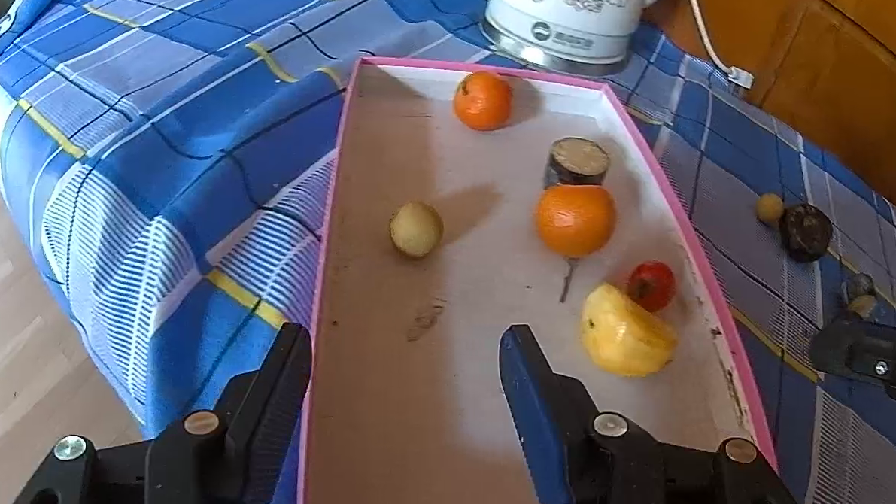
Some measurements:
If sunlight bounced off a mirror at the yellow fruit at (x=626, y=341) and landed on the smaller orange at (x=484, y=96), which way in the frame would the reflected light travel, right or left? left
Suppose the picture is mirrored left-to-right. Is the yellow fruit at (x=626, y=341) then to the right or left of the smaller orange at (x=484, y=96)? left
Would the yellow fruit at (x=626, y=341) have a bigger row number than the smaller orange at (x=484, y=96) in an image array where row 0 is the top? yes
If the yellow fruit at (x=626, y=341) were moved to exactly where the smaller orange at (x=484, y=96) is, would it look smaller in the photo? yes
